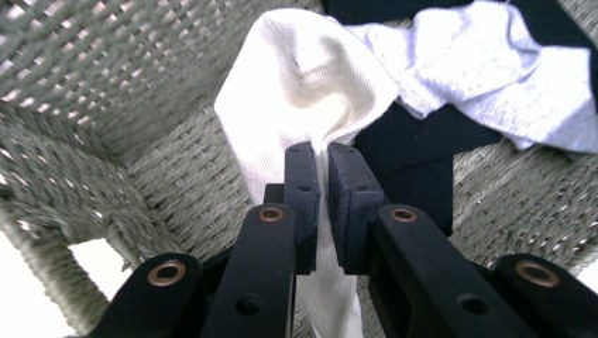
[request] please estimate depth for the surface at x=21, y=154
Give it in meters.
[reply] 0.143
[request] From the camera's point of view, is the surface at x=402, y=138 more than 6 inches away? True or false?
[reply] true
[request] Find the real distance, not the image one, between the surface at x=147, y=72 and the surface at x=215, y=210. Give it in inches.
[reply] 4.3
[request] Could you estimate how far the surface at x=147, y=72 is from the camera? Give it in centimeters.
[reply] 21.5
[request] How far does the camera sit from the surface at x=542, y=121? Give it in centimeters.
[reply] 19.8
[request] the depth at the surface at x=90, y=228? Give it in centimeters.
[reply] 14.6
